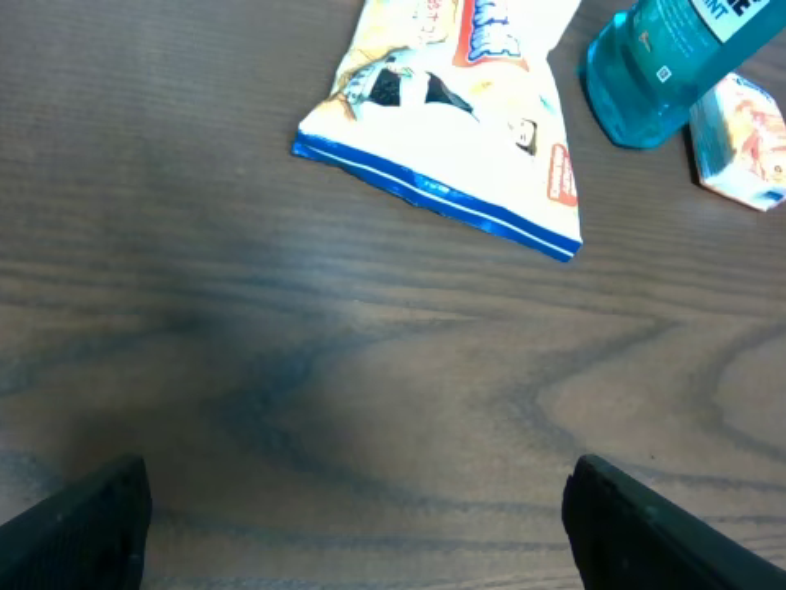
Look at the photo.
Which way is the bottle, left or right of the gripper jaws?
right
I need the approach-axis distance from the fingertips to the bottle.
21.5 centimeters
In the wrist cam view, is the bottle up or down from where the gripper points, and by how much?
up 7.0 centimeters
